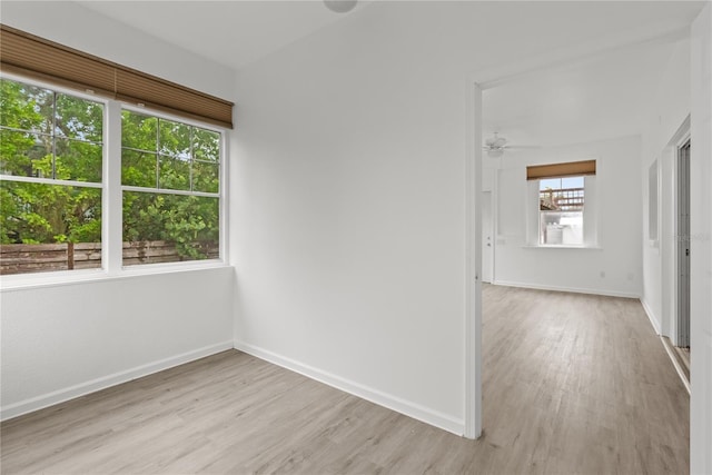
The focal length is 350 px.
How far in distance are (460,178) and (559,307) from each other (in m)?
4.37

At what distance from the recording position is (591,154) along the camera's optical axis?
639cm

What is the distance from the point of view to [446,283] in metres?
2.20

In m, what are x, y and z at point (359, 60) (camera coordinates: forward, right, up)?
(2.59, 0.03, 1.32)

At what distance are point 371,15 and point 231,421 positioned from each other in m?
2.98

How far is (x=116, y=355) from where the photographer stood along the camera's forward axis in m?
2.77

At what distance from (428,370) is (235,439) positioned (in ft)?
4.15

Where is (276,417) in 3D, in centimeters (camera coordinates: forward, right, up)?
(231, -53, -120)

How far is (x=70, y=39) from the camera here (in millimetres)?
2529

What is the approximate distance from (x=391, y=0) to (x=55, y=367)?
3.52 m

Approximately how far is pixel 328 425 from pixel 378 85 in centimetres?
234

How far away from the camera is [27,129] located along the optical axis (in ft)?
8.05

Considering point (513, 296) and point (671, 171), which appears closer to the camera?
point (671, 171)

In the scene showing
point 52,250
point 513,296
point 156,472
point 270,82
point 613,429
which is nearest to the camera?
point 156,472

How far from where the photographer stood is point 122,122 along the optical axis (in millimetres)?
2939

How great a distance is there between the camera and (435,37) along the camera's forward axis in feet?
7.27

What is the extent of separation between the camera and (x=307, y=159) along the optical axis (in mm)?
2969

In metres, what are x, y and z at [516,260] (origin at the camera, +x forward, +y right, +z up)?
(7.30, 3.39, -0.49)

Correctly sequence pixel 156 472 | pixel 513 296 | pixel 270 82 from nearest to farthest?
1. pixel 156 472
2. pixel 270 82
3. pixel 513 296

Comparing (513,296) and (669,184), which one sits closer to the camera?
(669,184)

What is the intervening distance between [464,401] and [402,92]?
204cm

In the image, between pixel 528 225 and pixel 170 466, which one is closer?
pixel 170 466

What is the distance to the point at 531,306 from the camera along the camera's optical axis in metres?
5.45
